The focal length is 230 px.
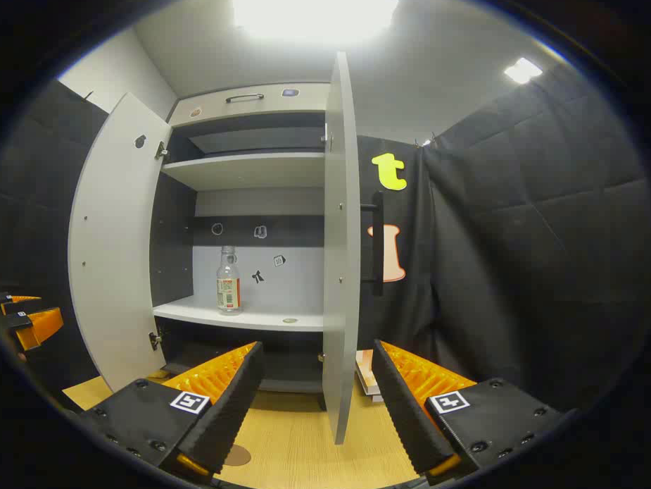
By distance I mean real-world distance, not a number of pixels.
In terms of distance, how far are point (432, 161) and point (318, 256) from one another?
95.2cm

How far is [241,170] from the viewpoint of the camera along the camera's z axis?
570 millimetres

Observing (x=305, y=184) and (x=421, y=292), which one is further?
(x=421, y=292)

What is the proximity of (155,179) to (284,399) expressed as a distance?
836 millimetres

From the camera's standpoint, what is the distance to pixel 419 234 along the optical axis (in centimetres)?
108.9

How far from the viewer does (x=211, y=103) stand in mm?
499

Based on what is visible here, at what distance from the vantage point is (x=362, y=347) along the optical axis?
93.1 cm

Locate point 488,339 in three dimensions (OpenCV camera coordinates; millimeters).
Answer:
(658, 426, 631)

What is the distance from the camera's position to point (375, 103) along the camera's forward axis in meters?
1.212

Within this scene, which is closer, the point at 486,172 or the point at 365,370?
the point at 365,370

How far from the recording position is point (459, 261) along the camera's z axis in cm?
88.1

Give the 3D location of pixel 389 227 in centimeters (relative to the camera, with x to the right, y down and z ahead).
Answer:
(31.7, -9.3, 106.2)

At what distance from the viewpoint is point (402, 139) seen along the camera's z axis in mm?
1258

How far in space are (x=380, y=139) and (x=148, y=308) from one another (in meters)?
1.497

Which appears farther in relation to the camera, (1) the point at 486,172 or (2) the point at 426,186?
(2) the point at 426,186

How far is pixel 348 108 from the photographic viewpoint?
0.219m

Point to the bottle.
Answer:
(228, 281)

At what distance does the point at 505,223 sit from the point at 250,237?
0.943 m

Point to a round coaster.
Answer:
[238, 455]
